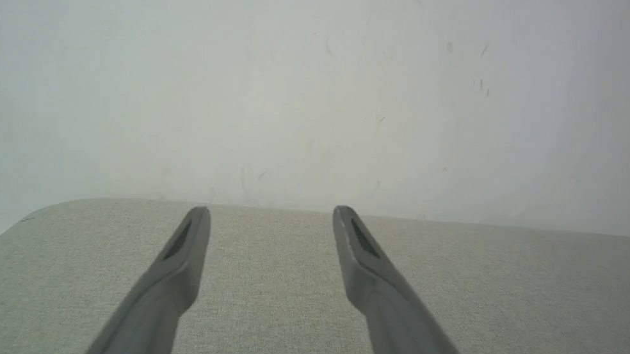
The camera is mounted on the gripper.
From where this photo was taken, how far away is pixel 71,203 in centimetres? 40.7
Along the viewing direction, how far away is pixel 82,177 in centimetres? 52.8
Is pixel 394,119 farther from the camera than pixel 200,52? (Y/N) Y
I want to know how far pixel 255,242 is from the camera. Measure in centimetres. 35.7
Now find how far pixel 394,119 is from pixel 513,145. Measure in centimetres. 24.7
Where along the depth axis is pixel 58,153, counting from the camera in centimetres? 49.9
